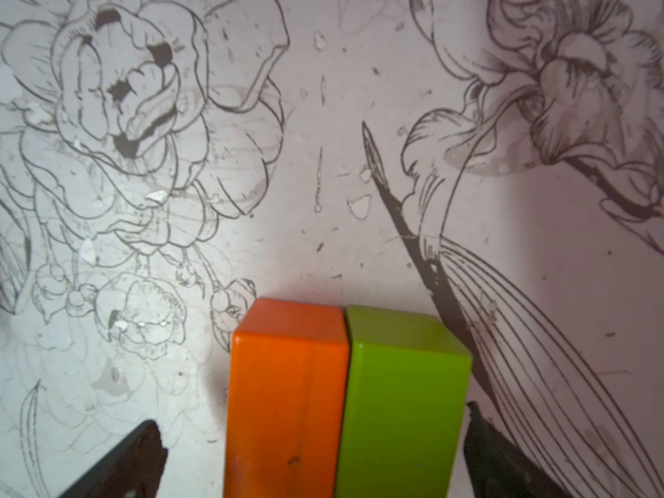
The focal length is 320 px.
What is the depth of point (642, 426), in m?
0.11
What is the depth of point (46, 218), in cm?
10.7
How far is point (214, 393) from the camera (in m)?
0.11
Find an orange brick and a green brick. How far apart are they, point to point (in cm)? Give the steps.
Orange brick: pixel (289, 348), depth ≈ 8.1 cm
Green brick: pixel (410, 367), depth ≈ 8.0 cm
Difference in the image plane ≈ 3.1 cm
Depth difference = 8.1 − 8.0 = 0.1 cm
Total distance = √(difference in the image plane² + depth difference²) = √(3.1² + 0.1²) = 3.1 cm
